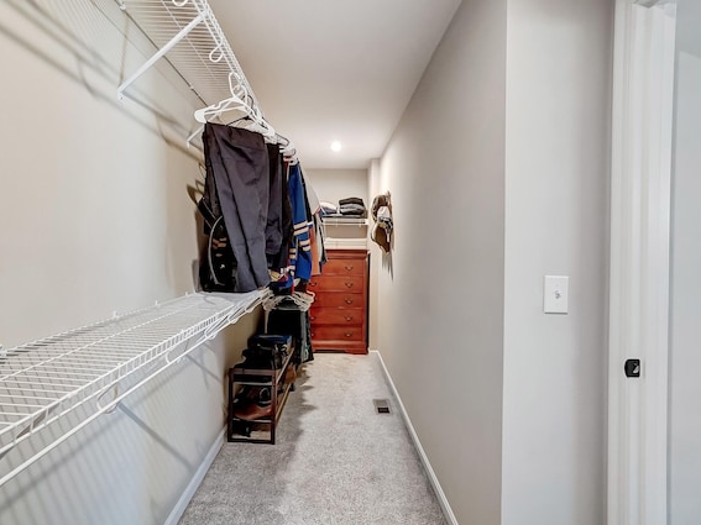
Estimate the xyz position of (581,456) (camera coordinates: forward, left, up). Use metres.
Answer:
(1.21, -0.76, -0.64)

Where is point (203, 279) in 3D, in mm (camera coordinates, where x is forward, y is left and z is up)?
(1901, 803, -93)

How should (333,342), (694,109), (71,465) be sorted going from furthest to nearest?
1. (333,342)
2. (694,109)
3. (71,465)

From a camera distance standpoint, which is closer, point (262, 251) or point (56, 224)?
point (56, 224)

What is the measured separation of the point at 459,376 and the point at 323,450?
116cm

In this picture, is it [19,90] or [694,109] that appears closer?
[19,90]

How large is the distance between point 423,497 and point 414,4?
7.73 feet

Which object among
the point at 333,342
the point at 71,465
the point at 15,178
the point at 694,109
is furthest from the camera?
the point at 333,342

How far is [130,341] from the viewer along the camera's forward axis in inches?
36.2

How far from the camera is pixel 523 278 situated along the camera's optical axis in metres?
1.20

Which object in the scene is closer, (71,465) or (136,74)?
(71,465)

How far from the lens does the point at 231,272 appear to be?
1.80 m

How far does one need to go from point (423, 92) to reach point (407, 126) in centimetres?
48

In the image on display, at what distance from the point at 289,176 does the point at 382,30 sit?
87cm

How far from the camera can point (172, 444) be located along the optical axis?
1610mm

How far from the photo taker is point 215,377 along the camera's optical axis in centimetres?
220

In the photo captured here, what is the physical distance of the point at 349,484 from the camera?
1.96m

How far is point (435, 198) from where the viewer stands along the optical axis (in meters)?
1.98

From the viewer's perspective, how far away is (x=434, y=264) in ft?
6.56

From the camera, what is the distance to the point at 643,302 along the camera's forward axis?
111 centimetres

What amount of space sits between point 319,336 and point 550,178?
11.6ft

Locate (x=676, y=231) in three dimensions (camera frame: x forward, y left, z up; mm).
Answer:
(1168, -1021, 97)

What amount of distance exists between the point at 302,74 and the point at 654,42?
5.47ft
